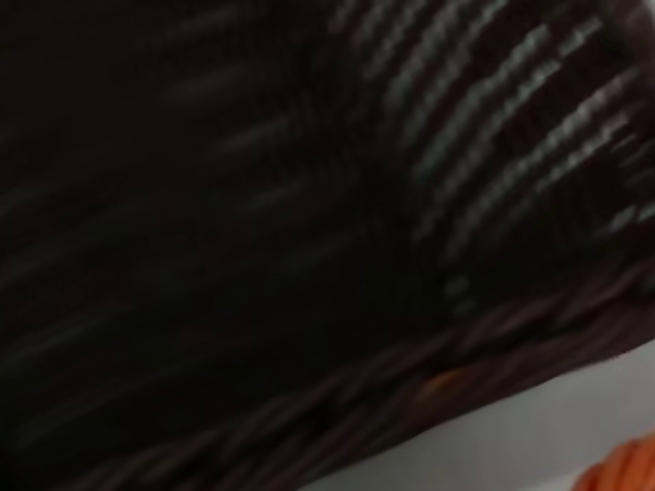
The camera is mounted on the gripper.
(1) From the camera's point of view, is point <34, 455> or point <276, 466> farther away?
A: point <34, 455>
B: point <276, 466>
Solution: A
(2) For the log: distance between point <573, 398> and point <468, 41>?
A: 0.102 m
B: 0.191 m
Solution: A
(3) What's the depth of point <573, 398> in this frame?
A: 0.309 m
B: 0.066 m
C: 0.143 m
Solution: A
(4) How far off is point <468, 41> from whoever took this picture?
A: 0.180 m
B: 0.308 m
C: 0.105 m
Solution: B
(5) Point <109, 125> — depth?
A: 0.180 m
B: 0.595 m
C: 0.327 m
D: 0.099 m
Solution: C
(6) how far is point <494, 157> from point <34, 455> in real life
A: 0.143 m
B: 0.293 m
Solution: A
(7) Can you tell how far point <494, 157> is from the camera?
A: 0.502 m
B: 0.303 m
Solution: B
